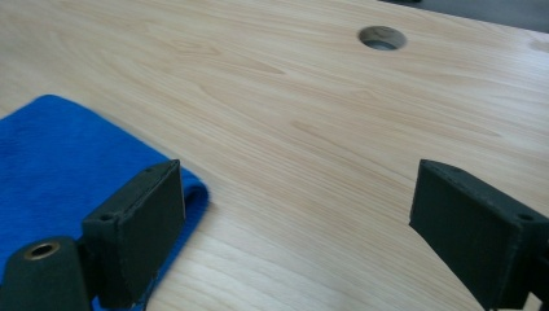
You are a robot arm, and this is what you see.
Give me the range from the camera to the point at (537,91).

approximately 9.4 inches

camera to the point at (127,210) distance pls

approximately 2.5 inches

Am I right that the point at (249,82) is closer to the camera than the point at (320,258), or not?

nope

How far do you reckon the point at (162,80) is from the point at (297,122)?

approximately 5.2 inches

Distance from camera: which is greater, the point at (297,122) or the point at (399,65)?

the point at (399,65)

